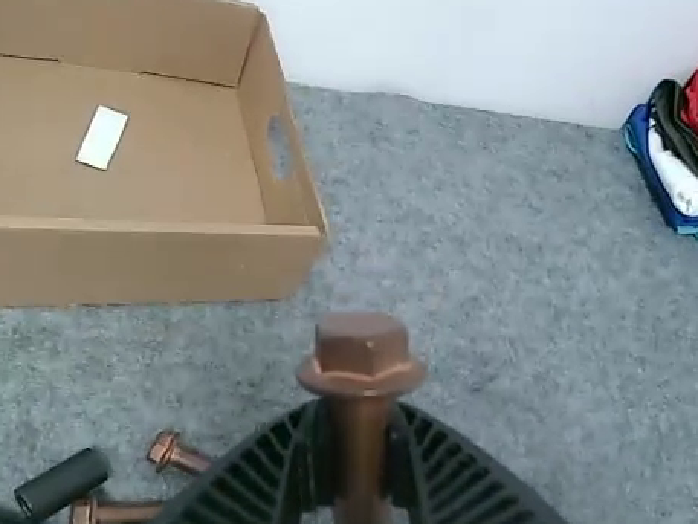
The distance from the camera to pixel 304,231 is 367 millimetres.
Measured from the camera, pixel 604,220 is 596 millimetres away.
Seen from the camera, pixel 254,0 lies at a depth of 490 millimetres.
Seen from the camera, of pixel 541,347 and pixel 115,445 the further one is pixel 541,347.
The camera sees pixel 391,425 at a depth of 114 millimetres.
